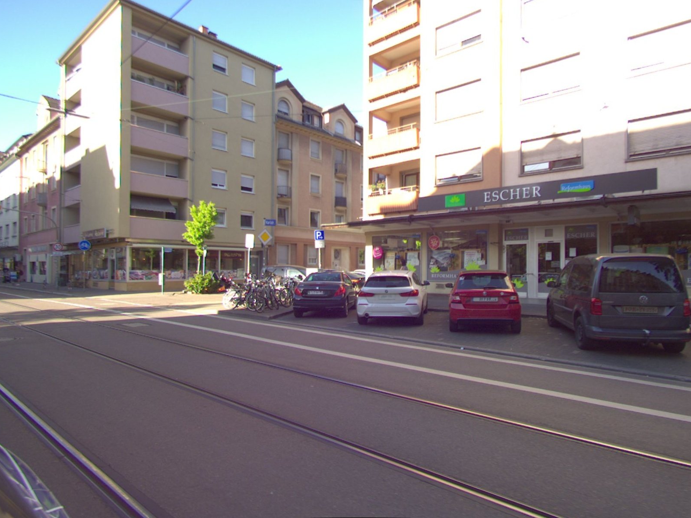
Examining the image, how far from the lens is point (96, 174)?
96.8 ft

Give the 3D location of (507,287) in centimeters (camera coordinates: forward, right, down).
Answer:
(953, 363, 61)

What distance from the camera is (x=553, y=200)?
14009 millimetres

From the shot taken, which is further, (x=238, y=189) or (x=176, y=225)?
(x=238, y=189)

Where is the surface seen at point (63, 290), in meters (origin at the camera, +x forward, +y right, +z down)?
(31.93, -20.36, 2.23)

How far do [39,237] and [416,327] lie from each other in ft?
145

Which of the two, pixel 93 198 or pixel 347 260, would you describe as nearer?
pixel 93 198

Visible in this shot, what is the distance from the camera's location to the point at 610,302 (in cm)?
745

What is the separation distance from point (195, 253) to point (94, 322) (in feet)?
62.2

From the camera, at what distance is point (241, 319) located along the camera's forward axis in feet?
44.8

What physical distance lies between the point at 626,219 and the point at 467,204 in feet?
17.3

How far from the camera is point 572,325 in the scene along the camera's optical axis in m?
8.91

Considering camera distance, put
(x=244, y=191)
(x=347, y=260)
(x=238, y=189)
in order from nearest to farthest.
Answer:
(x=238, y=189) < (x=244, y=191) < (x=347, y=260)

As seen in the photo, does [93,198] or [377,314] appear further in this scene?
[93,198]

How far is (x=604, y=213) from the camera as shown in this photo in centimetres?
1469

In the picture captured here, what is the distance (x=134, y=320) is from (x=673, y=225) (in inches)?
772

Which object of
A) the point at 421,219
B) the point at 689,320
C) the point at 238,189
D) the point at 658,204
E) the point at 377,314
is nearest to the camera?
the point at 689,320

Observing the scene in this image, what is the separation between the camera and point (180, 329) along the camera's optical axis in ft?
36.4

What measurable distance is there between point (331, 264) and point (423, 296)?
30.4 m

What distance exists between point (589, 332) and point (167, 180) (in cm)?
2759

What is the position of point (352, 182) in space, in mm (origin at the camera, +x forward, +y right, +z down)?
(43448, 747, -7525)

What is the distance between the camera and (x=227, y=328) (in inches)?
449

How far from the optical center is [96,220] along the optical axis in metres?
29.5
